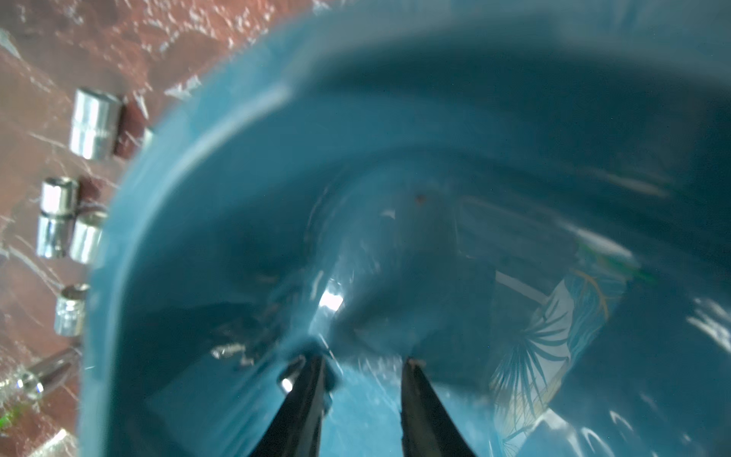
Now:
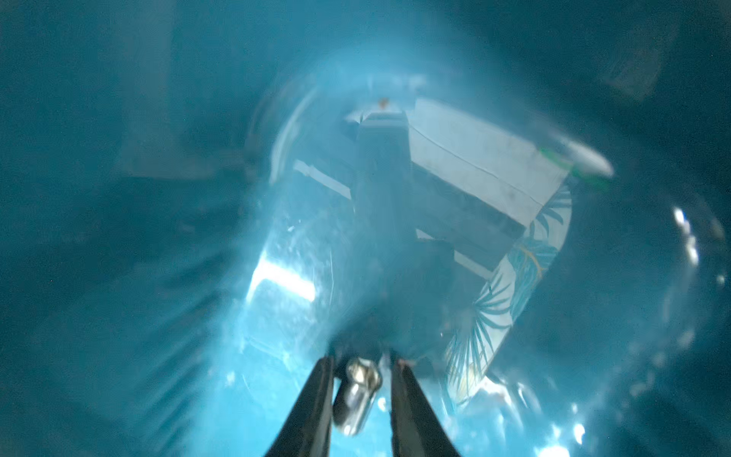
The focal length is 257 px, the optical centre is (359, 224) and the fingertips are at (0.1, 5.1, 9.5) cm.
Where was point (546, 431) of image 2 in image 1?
out of view
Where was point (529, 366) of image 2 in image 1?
[597, 407]
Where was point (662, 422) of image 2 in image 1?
out of view
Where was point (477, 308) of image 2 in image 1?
[526, 336]
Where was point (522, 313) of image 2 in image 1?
[579, 350]
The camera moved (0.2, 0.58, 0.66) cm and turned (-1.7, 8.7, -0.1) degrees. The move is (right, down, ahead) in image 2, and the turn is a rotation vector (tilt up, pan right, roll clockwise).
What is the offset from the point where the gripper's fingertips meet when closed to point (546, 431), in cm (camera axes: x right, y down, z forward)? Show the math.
Same point in image 1: out of view, so can't triangulate
Depth by eye ≈ 9.7 cm
Right of the camera ≈ 7.0 cm
Down from the camera ≈ 7.3 cm
Offset = (right, down, depth) - fingertips = (7.0, 7.3, 9.7) - (0.1, 5.1, 9.5) = (6.9, 2.2, 0.2) cm
Between the fingers? no
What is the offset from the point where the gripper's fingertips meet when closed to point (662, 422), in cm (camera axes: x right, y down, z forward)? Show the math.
Same point in image 1: out of view, so can't triangulate
Depth by eye ≈ 7.6 cm
Right of the camera ≈ 8.9 cm
Down from the camera ≈ 5.5 cm
Offset = (right, down, depth) - fingertips = (8.9, 5.5, 7.6) - (0.1, 5.1, 9.5) = (8.8, 0.4, -1.9) cm
Between the fingers? no
